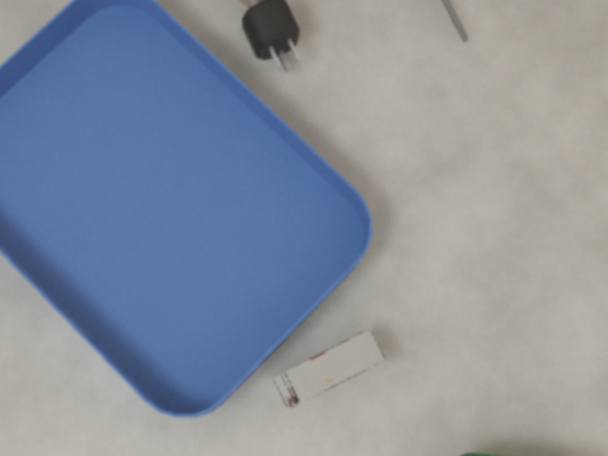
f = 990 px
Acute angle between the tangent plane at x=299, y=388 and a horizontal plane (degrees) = 0
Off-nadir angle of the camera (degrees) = 11
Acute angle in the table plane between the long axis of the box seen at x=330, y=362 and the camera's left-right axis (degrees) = 27
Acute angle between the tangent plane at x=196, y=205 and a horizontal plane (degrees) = 0
